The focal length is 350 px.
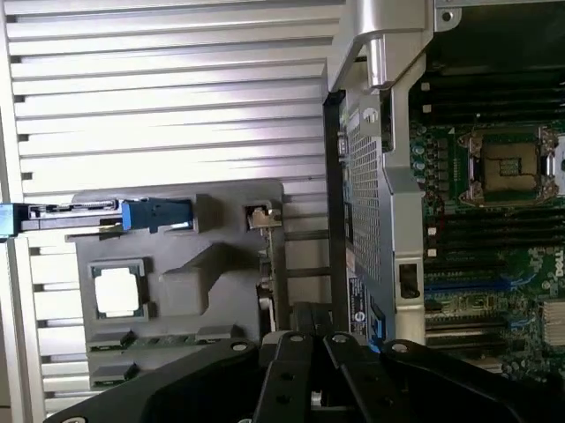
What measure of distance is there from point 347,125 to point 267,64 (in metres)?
0.11

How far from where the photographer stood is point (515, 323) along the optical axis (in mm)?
352

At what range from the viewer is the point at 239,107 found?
0.35m

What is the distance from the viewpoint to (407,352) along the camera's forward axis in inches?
4.05

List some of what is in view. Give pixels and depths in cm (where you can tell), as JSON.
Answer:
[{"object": "cpu", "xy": [117, 292], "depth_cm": 34.2}, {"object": "holder", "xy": [222, 265]}, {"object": "socket", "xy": [511, 166], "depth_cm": 34.0}]

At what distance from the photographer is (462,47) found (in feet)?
0.90

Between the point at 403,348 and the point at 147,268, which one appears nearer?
the point at 403,348

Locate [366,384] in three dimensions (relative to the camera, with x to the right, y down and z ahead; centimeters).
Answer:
(2.0, 4.0, 8.2)

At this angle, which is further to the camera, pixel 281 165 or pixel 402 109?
pixel 281 165

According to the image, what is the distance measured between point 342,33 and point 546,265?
0.31 m

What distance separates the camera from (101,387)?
34.0cm

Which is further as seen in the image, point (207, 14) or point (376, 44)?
point (207, 14)

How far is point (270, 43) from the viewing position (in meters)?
0.35

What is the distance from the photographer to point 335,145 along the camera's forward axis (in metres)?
0.33

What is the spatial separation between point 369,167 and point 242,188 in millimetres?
154

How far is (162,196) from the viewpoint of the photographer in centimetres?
35.8

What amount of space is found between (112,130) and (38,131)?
0.08 metres

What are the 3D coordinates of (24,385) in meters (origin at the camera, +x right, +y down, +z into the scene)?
(-0.277, 0.183, 0.369)
